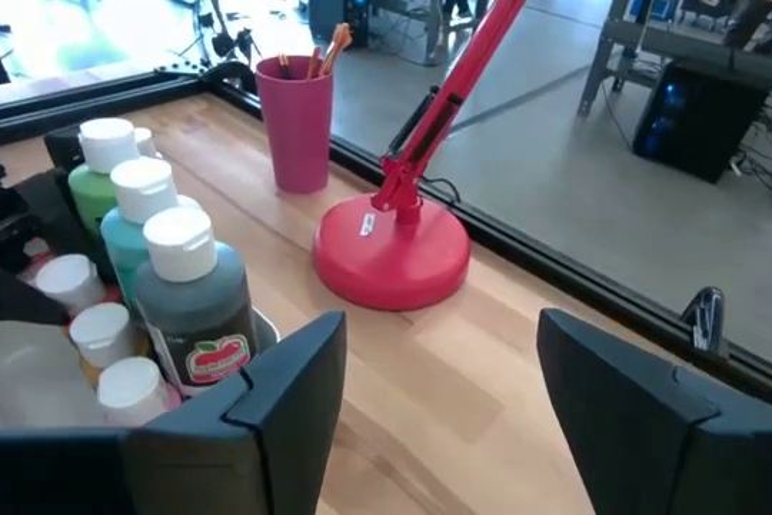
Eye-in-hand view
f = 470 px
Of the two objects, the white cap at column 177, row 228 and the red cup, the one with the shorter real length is the white cap.
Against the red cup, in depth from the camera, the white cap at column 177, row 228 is closer.
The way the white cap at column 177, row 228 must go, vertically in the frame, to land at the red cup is up.
